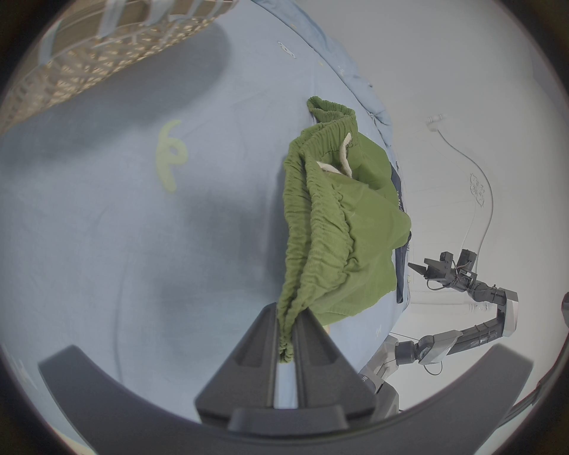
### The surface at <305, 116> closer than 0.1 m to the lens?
no

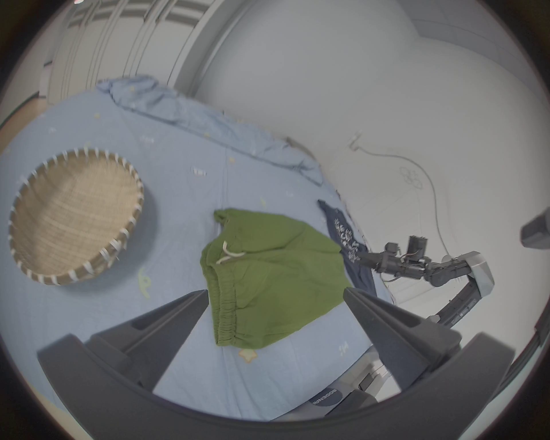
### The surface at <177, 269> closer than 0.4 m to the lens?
yes

